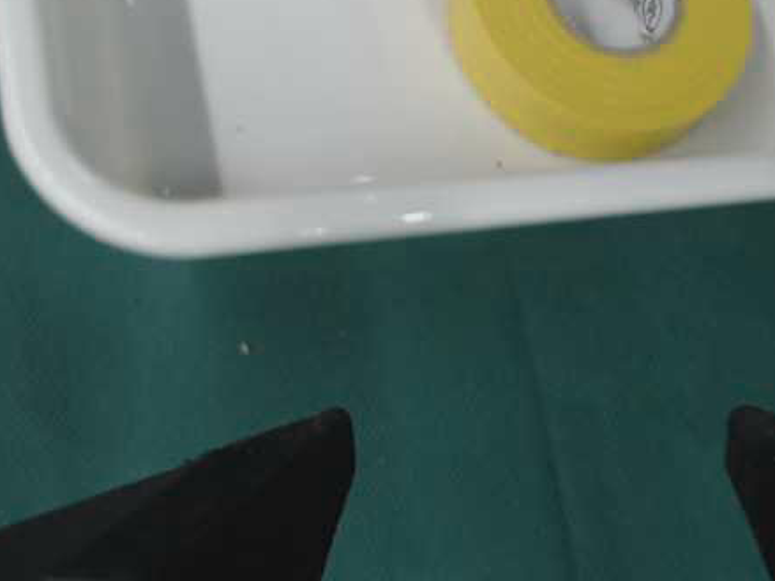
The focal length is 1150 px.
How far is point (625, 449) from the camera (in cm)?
27.5
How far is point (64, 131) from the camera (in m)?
0.215
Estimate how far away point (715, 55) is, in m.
0.284
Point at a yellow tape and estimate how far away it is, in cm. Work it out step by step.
Position in the image: (586, 101)
Endpoints: (459, 60), (745, 60)
Apparent size = 745 − 459 = 286 px
Real size ≈ 7.1 cm
Depth = focal length × real size / apparent size = 1150 × 7.1 / 286 = 28.5 cm
